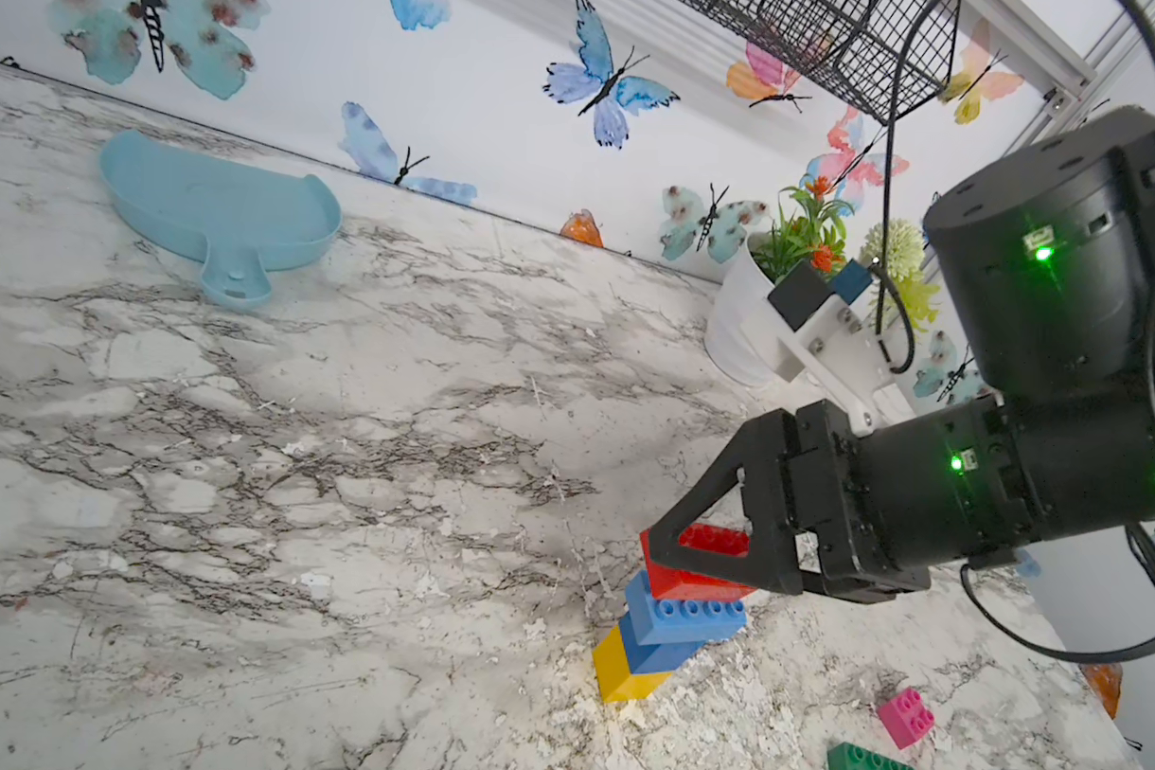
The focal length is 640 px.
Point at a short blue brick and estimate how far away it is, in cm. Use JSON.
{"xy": [666, 621], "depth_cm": 31.1}
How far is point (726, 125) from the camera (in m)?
0.73
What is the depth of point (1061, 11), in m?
0.73
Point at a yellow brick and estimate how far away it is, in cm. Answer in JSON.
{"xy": [621, 684], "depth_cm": 36.9}
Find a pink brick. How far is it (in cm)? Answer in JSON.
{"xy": [905, 716], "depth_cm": 48.5}
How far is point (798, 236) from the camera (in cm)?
62.5
